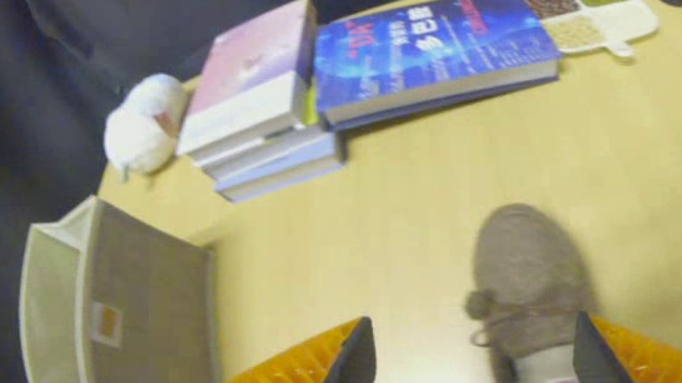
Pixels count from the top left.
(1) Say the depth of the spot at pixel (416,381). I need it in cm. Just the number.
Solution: 31.1
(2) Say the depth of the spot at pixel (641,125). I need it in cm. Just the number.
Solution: 30.9
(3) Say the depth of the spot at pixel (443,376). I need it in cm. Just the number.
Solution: 30.3
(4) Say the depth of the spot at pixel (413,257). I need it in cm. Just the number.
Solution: 36.4
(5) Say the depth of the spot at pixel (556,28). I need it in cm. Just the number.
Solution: 39.2
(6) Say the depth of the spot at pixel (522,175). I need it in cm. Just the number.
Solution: 34.8
